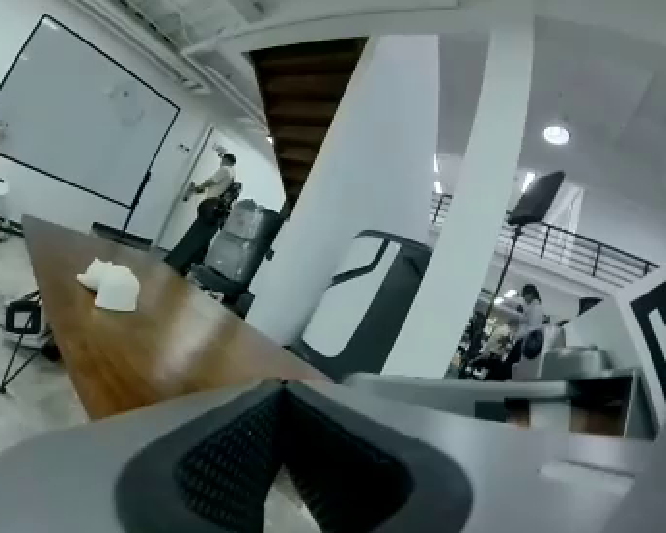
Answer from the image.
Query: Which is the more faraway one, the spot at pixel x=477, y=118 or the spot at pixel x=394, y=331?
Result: spot at pixel x=394, y=331
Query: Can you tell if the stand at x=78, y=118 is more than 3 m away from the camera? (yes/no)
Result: no
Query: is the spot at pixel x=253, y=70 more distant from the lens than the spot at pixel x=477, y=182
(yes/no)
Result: yes
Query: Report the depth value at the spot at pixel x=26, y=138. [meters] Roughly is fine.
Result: 1.0
